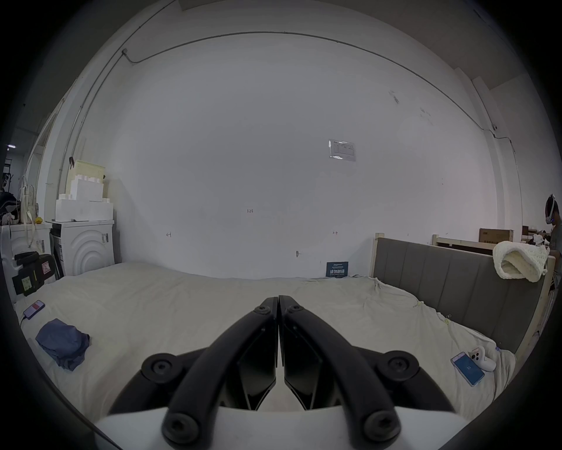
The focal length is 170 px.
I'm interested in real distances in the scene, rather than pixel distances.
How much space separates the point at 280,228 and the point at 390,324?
873 millimetres

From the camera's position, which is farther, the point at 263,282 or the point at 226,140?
the point at 226,140

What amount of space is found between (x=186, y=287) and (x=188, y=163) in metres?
0.89

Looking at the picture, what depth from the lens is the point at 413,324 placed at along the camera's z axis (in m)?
0.44

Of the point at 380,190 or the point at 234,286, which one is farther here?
the point at 380,190

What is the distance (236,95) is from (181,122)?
526mm

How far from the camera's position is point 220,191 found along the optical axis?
1119mm

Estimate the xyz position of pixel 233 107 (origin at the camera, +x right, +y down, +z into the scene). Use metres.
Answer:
(-0.388, -0.950, 1.097)

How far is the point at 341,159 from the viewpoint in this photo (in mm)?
1162

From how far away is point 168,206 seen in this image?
3.596 ft

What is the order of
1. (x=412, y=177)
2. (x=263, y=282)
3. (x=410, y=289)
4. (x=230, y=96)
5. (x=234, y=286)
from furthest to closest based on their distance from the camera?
(x=412, y=177)
(x=230, y=96)
(x=263, y=282)
(x=234, y=286)
(x=410, y=289)

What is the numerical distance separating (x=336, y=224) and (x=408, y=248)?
540 millimetres

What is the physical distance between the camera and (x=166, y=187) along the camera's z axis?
1.09 metres

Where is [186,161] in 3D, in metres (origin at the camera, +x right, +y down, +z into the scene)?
(-0.733, -0.493, 1.095)

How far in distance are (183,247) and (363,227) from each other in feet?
4.52

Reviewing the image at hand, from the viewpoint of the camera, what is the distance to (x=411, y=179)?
3.955 ft

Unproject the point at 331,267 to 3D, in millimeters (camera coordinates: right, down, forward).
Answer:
(369, 309, 1176)

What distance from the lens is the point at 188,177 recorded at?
43.32 inches

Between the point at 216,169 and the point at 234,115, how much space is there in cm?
47.3

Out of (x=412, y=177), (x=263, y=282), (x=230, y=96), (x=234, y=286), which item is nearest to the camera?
(x=234, y=286)

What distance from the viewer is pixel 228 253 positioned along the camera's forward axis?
3.706ft

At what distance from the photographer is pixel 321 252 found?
3.840 feet

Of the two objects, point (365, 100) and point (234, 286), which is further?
point (365, 100)
